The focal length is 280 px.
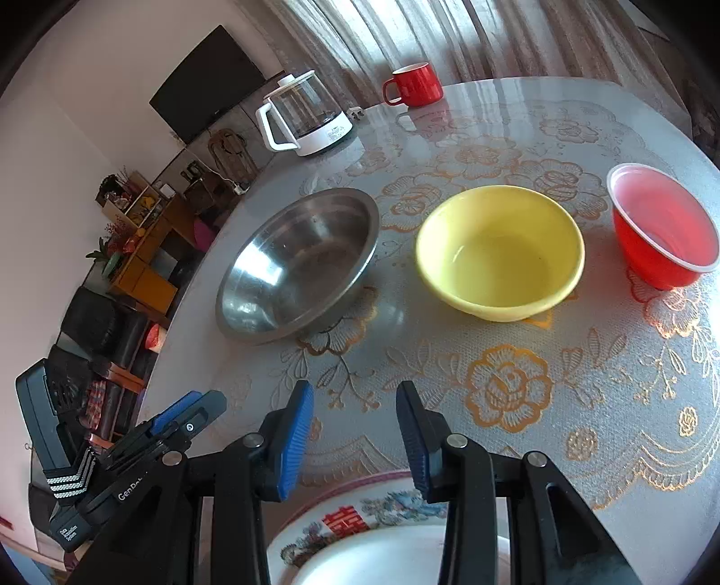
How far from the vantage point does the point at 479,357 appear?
0.535 feet

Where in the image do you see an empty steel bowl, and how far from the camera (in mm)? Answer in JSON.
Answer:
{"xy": [297, 266], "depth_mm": 289}

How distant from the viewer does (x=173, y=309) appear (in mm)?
2287

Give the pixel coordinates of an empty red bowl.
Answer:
(664, 225)

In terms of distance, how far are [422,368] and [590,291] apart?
5.38 inches

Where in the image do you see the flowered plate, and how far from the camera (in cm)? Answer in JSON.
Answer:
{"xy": [360, 522], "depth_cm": 10.9}

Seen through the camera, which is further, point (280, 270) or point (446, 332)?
point (280, 270)

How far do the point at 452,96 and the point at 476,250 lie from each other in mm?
452

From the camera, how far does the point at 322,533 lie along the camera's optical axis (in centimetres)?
11.1

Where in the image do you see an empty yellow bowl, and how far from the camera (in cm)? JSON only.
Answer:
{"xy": [500, 252], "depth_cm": 18.8}

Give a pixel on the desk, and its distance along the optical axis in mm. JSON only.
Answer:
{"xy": [563, 432], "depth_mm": 113}

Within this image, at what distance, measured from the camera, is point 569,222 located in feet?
0.43

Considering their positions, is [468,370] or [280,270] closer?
[468,370]

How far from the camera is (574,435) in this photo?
0.356 ft

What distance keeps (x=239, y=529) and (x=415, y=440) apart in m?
0.06

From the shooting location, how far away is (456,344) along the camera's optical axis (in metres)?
0.17

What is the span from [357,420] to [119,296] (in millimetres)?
2836

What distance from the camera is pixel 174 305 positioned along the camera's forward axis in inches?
91.13

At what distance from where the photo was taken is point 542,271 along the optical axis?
164mm

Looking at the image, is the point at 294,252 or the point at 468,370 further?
the point at 294,252

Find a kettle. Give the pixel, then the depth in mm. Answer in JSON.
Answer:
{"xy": [306, 119], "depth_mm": 429}

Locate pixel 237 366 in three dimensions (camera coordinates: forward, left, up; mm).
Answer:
(264, 119, -53)

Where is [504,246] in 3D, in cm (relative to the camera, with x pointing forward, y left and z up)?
(18.8, -11.7, 5.3)
